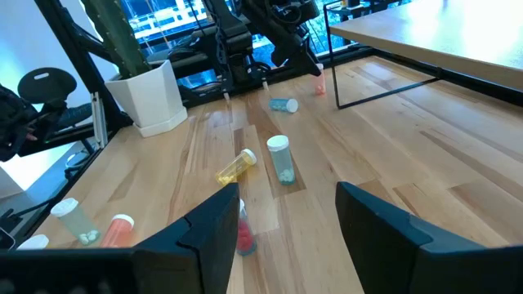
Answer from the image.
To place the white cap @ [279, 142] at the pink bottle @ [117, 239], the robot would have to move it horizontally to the left in the image.
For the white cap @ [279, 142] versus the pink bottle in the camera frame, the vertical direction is up.
